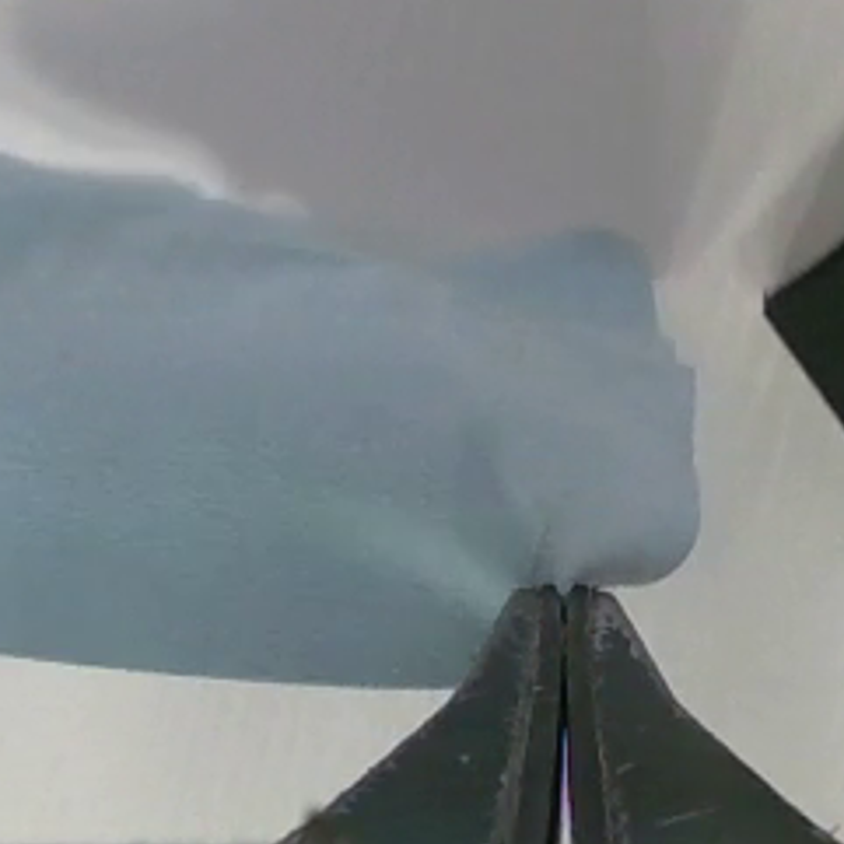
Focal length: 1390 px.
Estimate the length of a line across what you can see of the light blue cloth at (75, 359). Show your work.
Physical size ≈ 6.1 cm
Endpoints: (32, 654), (103, 176)
Size in pixels = √((103 - 32)² + (654 - 176)²) = 483 px
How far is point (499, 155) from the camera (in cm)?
24.9
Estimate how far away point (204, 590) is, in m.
0.164
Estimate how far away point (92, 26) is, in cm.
25.9
